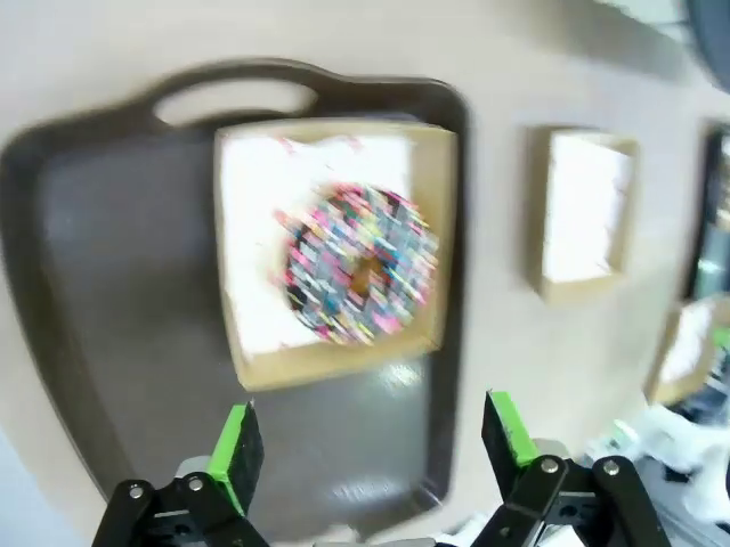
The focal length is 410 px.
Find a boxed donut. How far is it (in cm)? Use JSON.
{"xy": [300, 182], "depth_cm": 23.0}
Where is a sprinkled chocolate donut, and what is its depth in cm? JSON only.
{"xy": [361, 261], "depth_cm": 22.7}
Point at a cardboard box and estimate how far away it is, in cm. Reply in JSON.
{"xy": [553, 291], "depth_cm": 36.3}
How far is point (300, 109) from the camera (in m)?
0.225
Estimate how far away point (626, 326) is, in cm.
46.1
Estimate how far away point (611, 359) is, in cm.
46.9
